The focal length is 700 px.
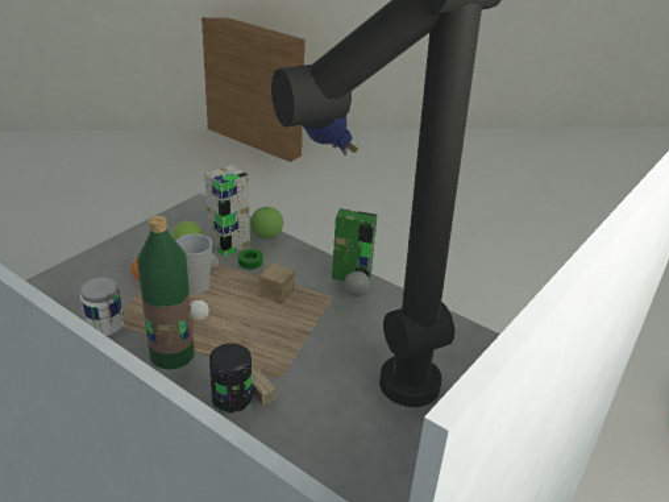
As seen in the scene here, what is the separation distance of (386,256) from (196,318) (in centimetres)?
158.0

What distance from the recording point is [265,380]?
1.29 metres

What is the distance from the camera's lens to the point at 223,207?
5.234 feet

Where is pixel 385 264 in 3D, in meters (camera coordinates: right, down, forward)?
(0.207, 0.055, 2.890)

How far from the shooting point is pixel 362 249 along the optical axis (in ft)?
5.10

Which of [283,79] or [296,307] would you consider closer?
[283,79]

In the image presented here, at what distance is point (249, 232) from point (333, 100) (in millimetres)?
697

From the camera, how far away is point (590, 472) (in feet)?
6.75

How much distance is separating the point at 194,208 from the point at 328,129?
0.80 m

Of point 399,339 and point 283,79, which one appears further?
point 399,339

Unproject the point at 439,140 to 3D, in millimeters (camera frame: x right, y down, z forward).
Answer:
(153, -162, 1040)

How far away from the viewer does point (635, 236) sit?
829mm

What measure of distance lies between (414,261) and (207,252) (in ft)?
1.70

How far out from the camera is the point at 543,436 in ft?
2.82

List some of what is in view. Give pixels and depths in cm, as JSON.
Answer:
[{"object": "can", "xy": [231, 377], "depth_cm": 120.3}, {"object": "jar", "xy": [102, 305], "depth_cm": 136.1}, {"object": "box", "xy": [353, 243], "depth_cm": 155.0}, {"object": "block", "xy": [262, 388], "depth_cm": 127.4}]

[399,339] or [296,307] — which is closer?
[399,339]

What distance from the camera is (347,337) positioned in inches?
56.99

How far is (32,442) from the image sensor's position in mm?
1107
